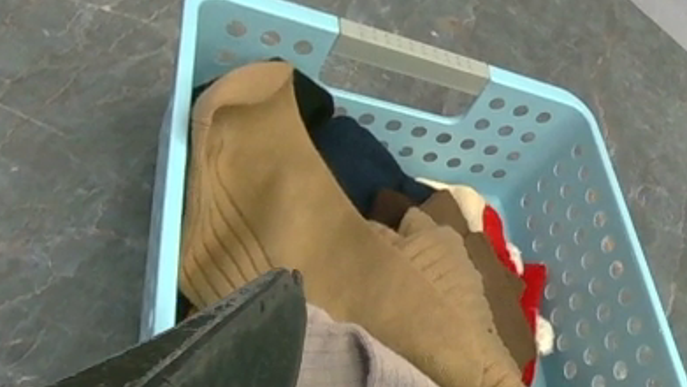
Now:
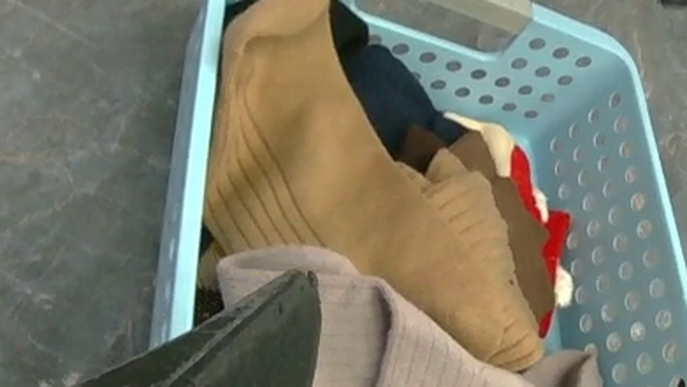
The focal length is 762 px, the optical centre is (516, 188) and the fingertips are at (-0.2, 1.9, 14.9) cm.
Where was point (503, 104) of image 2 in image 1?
[471, 166]
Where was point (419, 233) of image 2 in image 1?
[393, 283]
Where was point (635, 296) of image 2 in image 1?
[614, 336]
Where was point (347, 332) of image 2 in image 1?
[327, 379]
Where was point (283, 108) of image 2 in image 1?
[255, 176]
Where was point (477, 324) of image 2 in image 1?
[456, 366]
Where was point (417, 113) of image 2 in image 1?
[386, 178]
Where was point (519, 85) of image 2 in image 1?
[484, 145]
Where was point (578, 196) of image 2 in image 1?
[551, 247]
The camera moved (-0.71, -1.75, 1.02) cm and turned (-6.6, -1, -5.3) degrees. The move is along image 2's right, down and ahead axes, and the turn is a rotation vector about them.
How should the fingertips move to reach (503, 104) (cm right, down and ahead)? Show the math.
Same point in image 1: (471, 166)
Lens distortion: small
With the camera's turn undone = (471, 166) rotated by (6.6, 1, 5.3) degrees = (490, 74)
Disparity in y = 74 - 104 = -30 px
Pixels from centre = 74 - 188 = -114 px
Depth = (focal length × move down - pixels from centre × move ahead) / disparity = (762 × (-1.75) - (-114) × 1.02) / (-30) = (-1333.5 - (-116.28)) / (-30) = -1217.22 / (-30) = 40.6 cm
Right of the camera = (x - centre x) × depth / focal length = (503 - 516) × 40.6 / 762 = -0.7 cm
Down from the camera = (y - centre y) × depth / focal length = (104 - 188) × 40.6 / 762 = -4.5 cm
From the fingertips = (right, down, depth) - fingertips = (-0.7, -4.5, 40.6) - (-0.2, 1.9, 14.9) = (-0.5, -6.4, 25.7) cm
If I closed now, would that point be between the fingertips? no
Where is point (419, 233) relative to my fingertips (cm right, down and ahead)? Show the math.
Same point in image 1: (393, 283)
Lens distortion: small
With the camera's turn undone = (393, 283) rotated by (6.6, 1, 5.3) degrees = (403, 184)
Disparity in y = 184 - 233 = -49 px
Pixels from centre = 184 - 188 = -4 px
Depth = (focal length × move down - pixels from centre × move ahead) / disparity = (762 × (-1.75) - (-4) × 1.02) / (-49) = (-1333.5 - (-4.08)) / (-49) = -1329.42 / (-49) = 27.1 cm
Right of the camera = (x - centre x) × depth / focal length = (419 - 516) × 27.1 / 762 = -3.4 cm
Down from the camera = (y - centre y) × depth / focal length = (233 - 188) × 27.1 / 762 = 1.6 cm
From the fingertips = (right, down, depth) - fingertips = (-3.4, 1.6, 27.1) - (-0.2, 1.9, 14.9) = (-3.2, -0.3, 12.2) cm
If I closed now, would that point be between the fingertips? no
